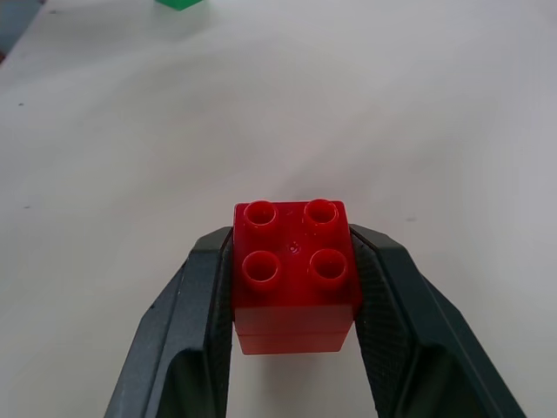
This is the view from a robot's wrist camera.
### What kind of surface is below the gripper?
It is a plain, pale surface with a few small dark marks.

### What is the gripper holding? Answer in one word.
Block

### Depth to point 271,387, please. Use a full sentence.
Looking through the camera, point 271,387 is about 9.8cm away.

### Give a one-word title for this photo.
Grasp

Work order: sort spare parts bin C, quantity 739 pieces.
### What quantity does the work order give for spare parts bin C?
The work order gives a quantity of 739 pieces.

